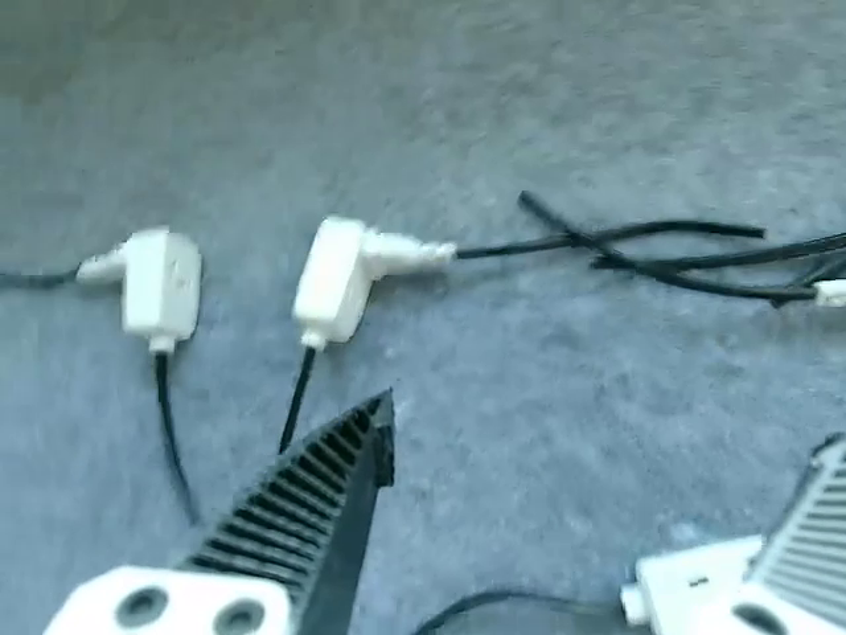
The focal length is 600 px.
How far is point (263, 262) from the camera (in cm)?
29.3
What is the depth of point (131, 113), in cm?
33.8
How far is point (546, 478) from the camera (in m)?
0.238
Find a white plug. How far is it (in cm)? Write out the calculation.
Location: (156, 265)
Opposite edges: (121, 245), (195, 327)
Apparent size = √((195 - 121)² + (327 - 245)²) = 110 px
Real size ≈ 5.1 cm
Depth = focal length · real size / apparent size = 600 · 5.1 / 110 = 27.8 cm
